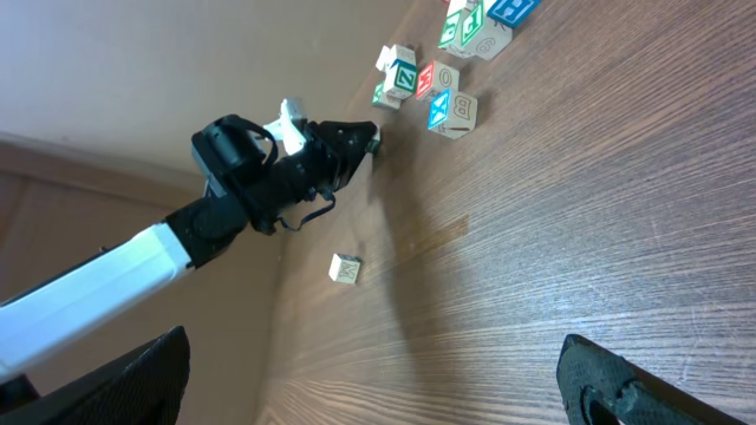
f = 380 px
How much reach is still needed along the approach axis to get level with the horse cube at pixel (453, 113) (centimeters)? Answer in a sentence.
To be level with the horse cube at pixel (453, 113), the gripper must still advance 25.7 cm.

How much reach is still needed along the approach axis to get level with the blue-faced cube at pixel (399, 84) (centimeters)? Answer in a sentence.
To be level with the blue-faced cube at pixel (399, 84), the gripper must still advance 41.1 cm.

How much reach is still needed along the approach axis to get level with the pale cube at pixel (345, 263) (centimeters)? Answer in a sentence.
To be level with the pale cube at pixel (345, 263), the gripper must still advance 34.8 cm.

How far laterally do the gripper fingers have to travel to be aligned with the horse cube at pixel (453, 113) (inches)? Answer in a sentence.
Measured left/right from the fingertips, the horse cube at pixel (453, 113) sits 2.6 in to the right.

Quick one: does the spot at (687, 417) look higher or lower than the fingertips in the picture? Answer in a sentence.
In the picture, the spot at (687, 417) appears lower than the fingertips.

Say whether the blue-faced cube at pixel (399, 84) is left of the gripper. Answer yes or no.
no

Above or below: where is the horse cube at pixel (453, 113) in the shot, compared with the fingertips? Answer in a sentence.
In the shot, the horse cube at pixel (453, 113) is above the fingertips.

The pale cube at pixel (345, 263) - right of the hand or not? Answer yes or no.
no

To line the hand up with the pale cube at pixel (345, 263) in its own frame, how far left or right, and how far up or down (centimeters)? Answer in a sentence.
In gripper coordinates, pointing the fingers straight at the pale cube at pixel (345, 263) calls for a shift of 3.9 cm to the left and 19.4 cm down.

